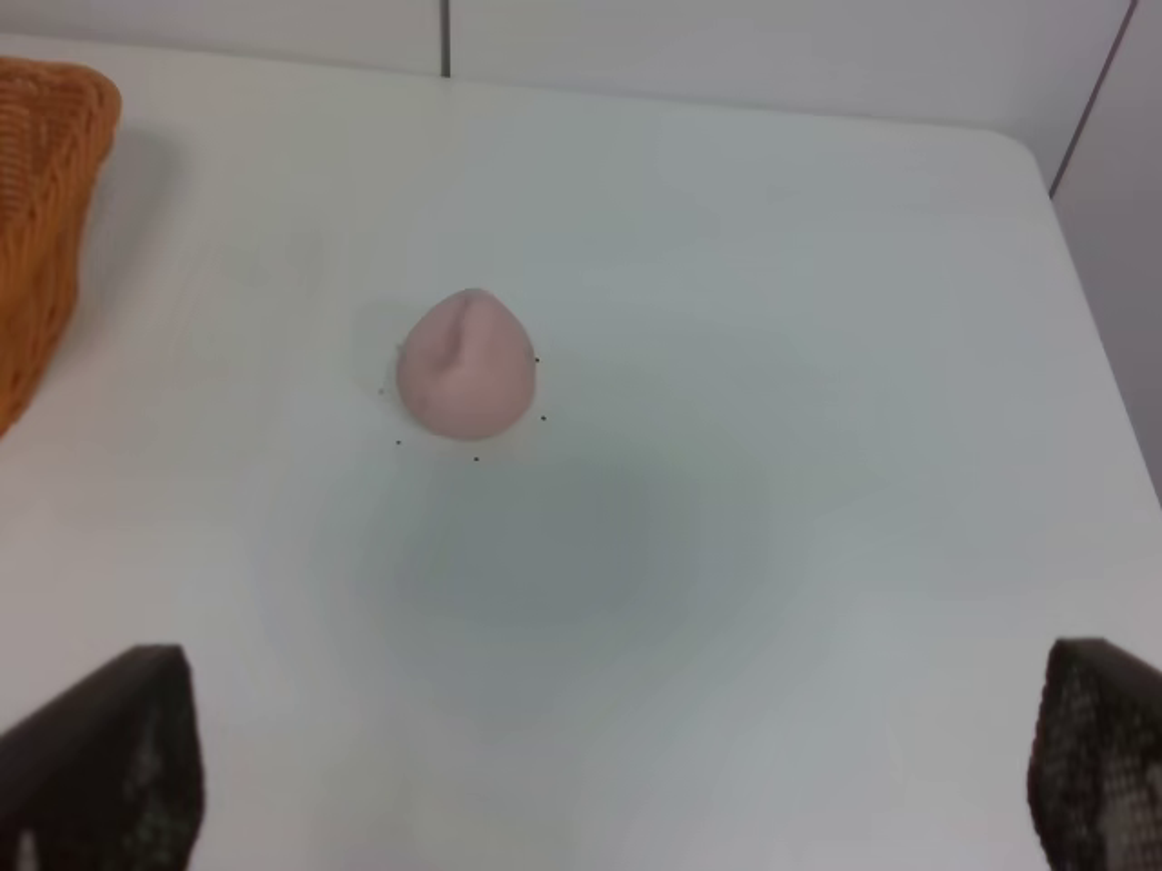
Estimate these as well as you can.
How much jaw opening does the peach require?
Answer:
Around 6.4 cm
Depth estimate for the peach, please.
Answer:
Around 46.1 cm
